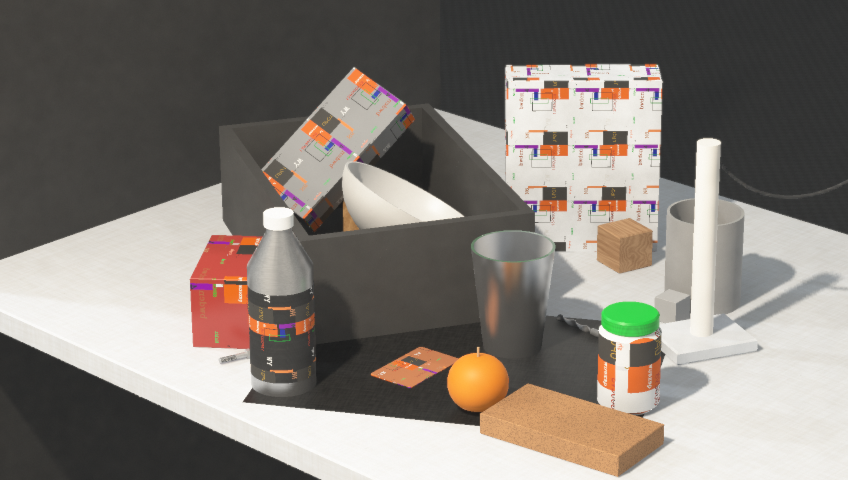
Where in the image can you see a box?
[334, 143]

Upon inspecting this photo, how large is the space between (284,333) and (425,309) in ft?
0.727

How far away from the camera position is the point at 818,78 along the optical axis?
219.08 inches

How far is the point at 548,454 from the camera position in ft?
7.687

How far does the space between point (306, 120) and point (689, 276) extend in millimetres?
498

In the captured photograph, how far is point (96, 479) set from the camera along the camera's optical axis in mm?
3013

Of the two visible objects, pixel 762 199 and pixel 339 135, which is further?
pixel 762 199

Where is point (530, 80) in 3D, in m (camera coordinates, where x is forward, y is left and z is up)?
(2.743, -0.120, 0.180)

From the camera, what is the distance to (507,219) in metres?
2.601

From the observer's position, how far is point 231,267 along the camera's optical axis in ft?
8.458

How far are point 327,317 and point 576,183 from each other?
377mm

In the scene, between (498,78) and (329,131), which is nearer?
(329,131)

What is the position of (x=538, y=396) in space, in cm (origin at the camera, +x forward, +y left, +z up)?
(241.3, -11.4, -15.5)

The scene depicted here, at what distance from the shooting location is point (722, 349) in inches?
100.10

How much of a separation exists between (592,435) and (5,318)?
717mm

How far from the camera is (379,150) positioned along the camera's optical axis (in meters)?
2.807

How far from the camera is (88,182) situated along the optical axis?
113.28 inches

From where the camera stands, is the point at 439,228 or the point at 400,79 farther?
the point at 400,79

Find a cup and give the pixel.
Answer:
(512, 290)
